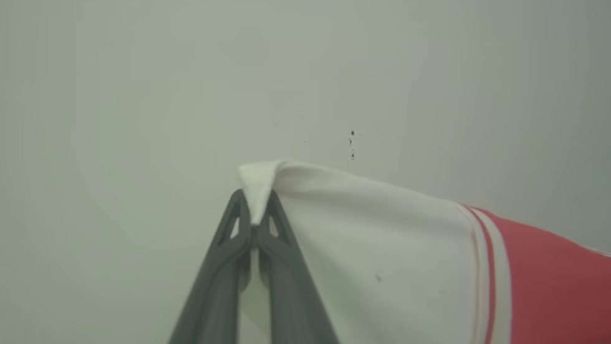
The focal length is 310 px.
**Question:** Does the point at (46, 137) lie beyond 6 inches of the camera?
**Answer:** yes

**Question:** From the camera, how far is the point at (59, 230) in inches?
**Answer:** 11.3 inches

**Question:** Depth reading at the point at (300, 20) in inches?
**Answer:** 17.7 inches

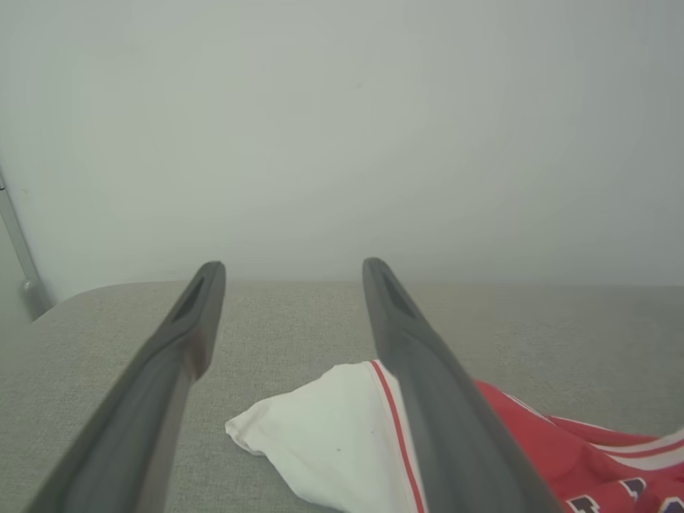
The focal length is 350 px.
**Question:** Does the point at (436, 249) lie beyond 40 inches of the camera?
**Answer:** no

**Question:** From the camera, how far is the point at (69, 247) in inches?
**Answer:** 25.4 inches

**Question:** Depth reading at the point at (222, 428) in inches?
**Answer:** 10.1 inches

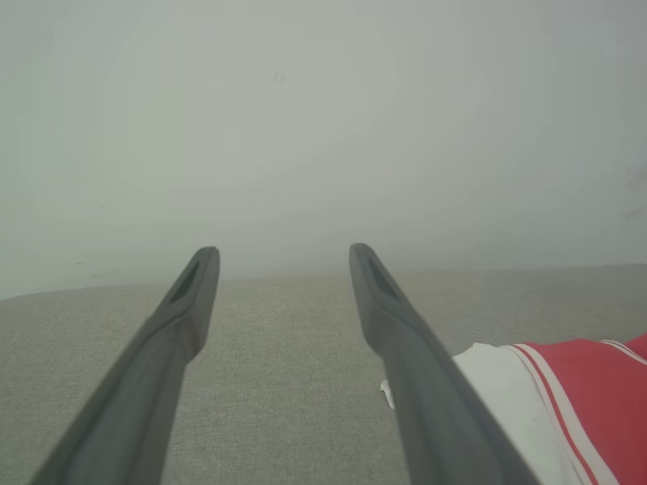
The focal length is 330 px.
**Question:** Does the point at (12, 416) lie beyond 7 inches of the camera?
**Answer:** yes

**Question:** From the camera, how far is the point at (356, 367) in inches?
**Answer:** 11.6 inches

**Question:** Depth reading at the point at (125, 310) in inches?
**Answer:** 14.2 inches

